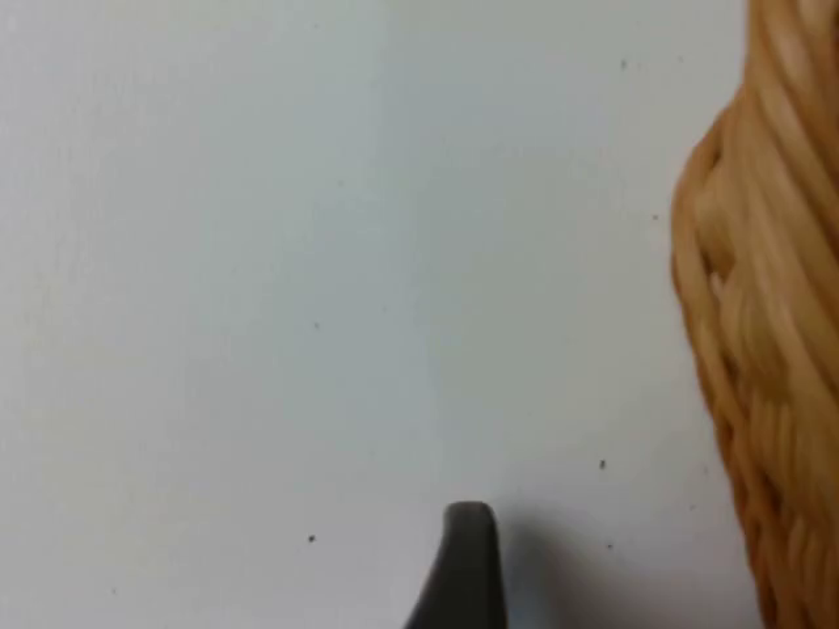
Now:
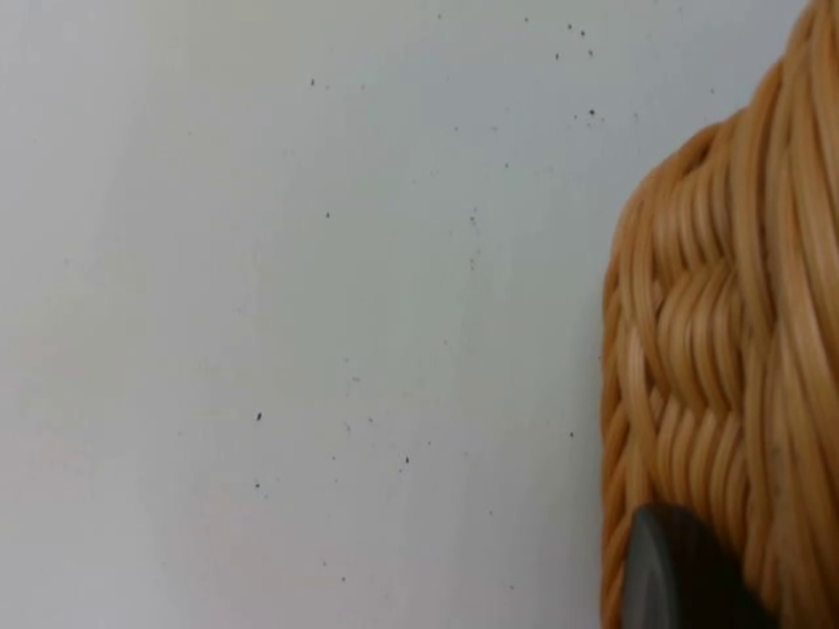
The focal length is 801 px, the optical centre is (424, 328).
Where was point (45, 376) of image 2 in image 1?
[375, 438]
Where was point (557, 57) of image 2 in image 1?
out of view
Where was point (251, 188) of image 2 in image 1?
[568, 198]
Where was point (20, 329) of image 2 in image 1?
[346, 389]
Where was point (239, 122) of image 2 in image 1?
[549, 124]
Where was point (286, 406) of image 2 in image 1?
[630, 450]
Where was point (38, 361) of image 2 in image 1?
[367, 422]
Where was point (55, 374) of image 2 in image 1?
[385, 434]
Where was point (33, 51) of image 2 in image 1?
[331, 80]
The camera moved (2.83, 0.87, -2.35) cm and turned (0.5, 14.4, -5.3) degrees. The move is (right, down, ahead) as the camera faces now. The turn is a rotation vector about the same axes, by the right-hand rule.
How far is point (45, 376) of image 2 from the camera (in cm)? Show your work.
Match in image 1: (375, 438)
Lens distortion: small
Corrected for the turn = (375, 438) rotated by (-0.5, -14.4, 5.3) degrees = (154, 436)
Disparity in x = 154 - 45 = 109 px
Pixels from centre = 154 - 424 = -270 px
Depth = (focal length * move right - pixels from centre * move ahead) / disparity = (801 * 2.83 - (-270) * (-2.35)) / 109 = (2266.83 - 634.5) / 109 = 1632.33 / 109 = 15.0 cm
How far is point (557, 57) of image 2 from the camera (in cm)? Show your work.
Match in image 1: out of view, so can't triangulate
Depth by eye: about 21.4 cm
